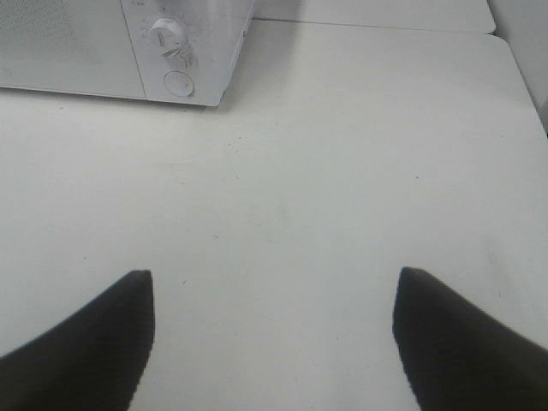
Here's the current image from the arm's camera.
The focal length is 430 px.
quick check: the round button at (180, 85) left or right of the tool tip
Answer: left
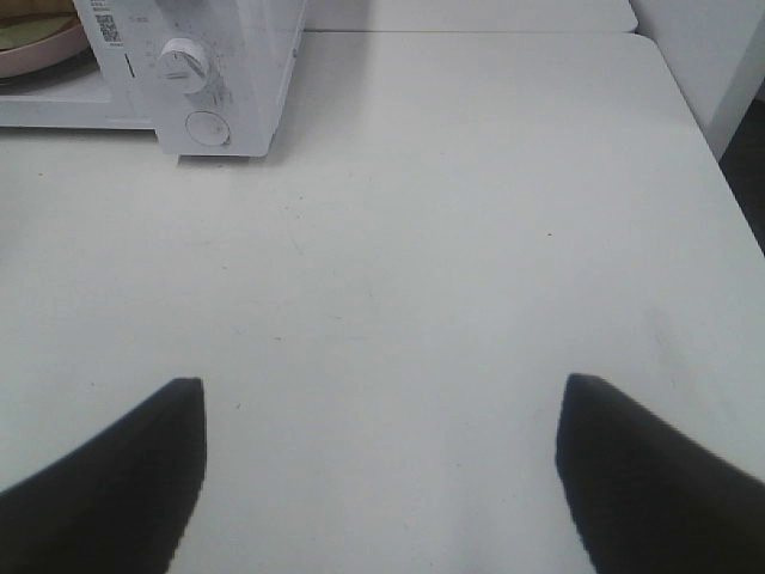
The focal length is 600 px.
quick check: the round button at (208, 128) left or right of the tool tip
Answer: left
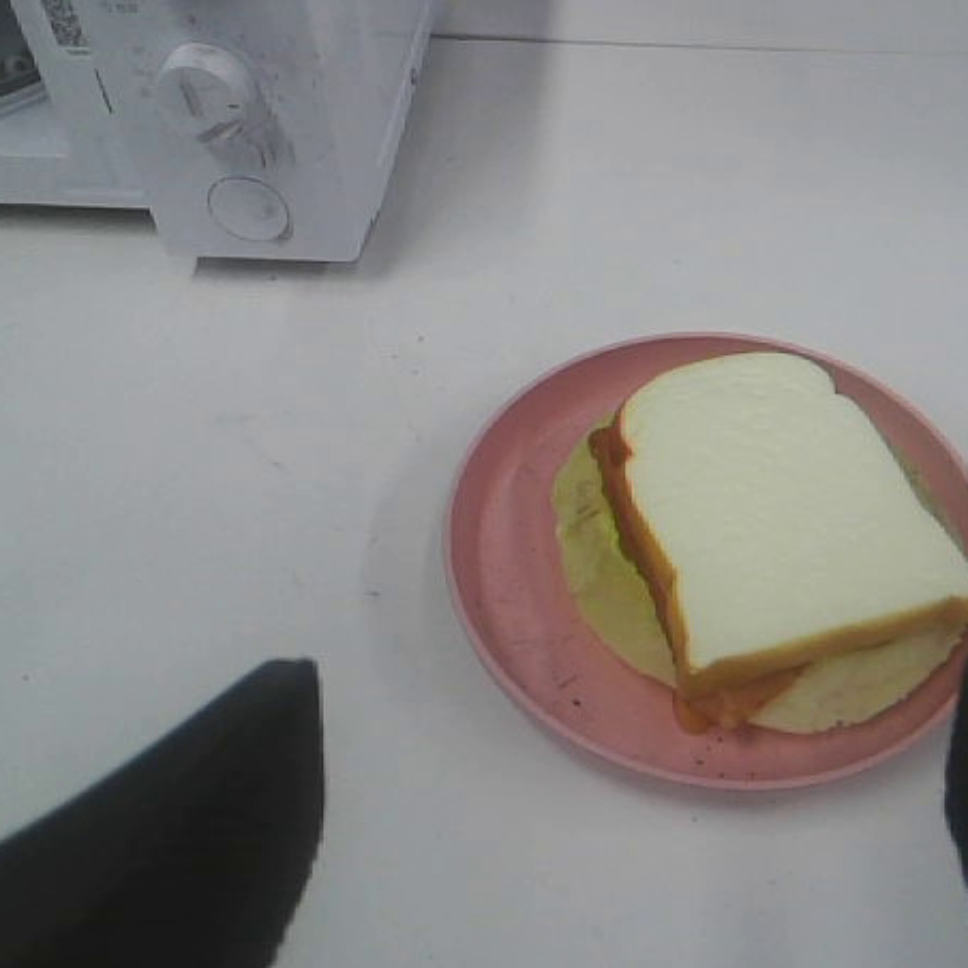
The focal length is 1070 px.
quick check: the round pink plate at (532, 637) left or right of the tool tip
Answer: left
